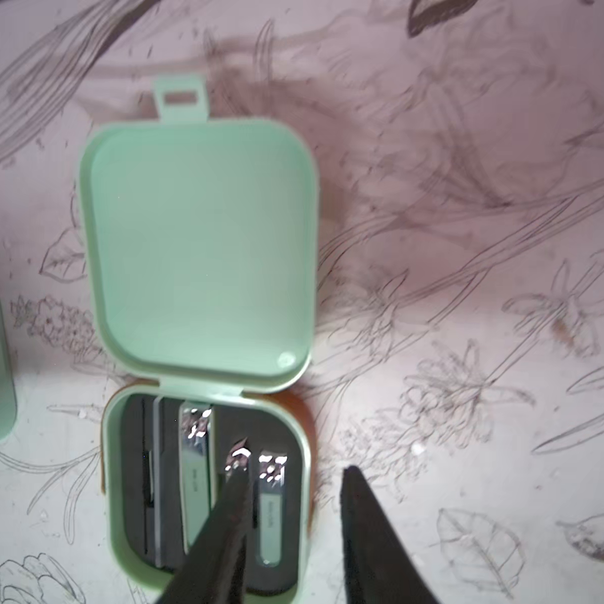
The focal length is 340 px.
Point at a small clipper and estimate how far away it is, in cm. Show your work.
Location: (271, 481)
Opposite edges: (266, 565), (273, 453)
Size in pixels = sqrt((273 - 266)**2 + (565 - 453)**2) = 112 px
Actual size ~ 5.8 cm
Distance = focal length * actual size / size in pixels = 340 * 5.8 / 112 = 17.6 cm
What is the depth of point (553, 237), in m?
0.140
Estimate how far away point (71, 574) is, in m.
0.215
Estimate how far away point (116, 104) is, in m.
0.171
